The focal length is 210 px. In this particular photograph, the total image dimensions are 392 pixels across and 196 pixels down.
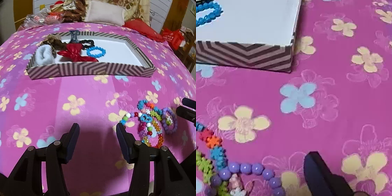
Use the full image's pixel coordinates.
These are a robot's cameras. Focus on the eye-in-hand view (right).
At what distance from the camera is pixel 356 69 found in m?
0.234

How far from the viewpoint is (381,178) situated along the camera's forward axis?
0.163 metres

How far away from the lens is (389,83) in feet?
0.733

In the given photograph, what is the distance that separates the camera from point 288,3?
0.312 metres

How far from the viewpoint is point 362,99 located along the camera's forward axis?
0.687ft

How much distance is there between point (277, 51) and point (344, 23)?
0.138 meters

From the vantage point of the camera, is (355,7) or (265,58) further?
(355,7)

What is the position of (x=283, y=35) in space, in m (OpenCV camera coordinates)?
(-0.011, -0.078, 0.262)

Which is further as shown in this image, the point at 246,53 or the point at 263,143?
the point at 246,53

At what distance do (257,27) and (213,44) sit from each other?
0.088 metres

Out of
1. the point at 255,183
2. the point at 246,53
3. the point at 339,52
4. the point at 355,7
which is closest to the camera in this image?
the point at 255,183

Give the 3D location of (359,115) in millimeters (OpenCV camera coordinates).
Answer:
(63, 16, 199)

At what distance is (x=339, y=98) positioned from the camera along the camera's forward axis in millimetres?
210

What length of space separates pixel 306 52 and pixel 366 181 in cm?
15.5

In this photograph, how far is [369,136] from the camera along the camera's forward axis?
18.6 cm

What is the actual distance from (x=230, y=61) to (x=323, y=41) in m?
0.117

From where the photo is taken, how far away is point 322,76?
0.225 meters

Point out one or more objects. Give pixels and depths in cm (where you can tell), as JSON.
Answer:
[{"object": "striped box", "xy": [196, 54], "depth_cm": 21.7}, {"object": "blue bracelet", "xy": [201, 13]}]
